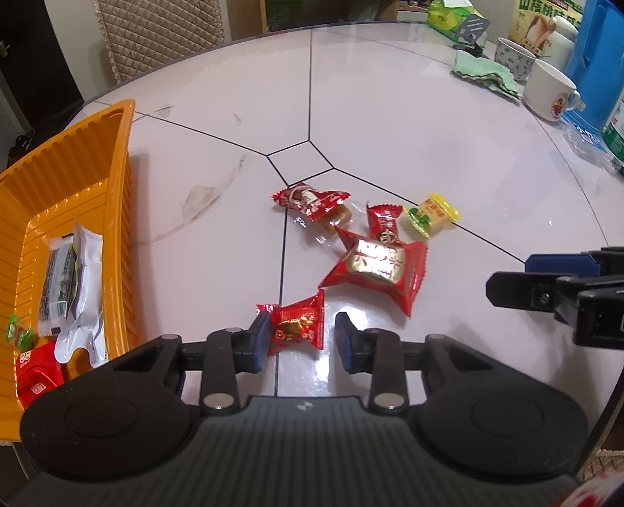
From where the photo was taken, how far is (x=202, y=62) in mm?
386

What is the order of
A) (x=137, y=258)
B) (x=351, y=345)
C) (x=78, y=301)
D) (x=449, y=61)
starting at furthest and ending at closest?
(x=449, y=61), (x=137, y=258), (x=78, y=301), (x=351, y=345)

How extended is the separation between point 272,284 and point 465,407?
153 millimetres

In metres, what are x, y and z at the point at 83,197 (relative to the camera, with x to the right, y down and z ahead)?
(-0.232, -0.052, 0.237)

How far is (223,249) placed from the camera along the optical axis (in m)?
0.207

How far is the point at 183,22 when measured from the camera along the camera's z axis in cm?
72.2

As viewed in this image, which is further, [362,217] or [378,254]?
[362,217]

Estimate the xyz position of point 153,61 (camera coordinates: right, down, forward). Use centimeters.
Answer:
(-53.8, -66.3, 77.9)

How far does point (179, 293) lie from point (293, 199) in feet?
0.345

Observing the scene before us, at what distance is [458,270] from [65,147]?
1.219 ft

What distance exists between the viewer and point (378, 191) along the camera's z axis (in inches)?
9.18

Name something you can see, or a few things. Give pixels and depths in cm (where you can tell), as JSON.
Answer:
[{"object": "white mug", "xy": [548, 91]}, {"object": "blue flask", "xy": [596, 58]}, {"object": "orange tray", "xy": [116, 155], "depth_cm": 17.0}, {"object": "small red candy", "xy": [298, 327], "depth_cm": 14.6}, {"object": "yellow candy", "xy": [431, 215], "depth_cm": 20.3}, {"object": "large red packet", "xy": [374, 268], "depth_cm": 16.5}]

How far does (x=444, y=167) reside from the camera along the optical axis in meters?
0.250

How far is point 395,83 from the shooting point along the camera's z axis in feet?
1.099

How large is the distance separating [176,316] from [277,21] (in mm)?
1359

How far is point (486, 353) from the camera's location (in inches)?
6.37

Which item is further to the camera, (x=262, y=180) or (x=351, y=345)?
(x=262, y=180)

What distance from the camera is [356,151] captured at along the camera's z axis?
0.848 feet
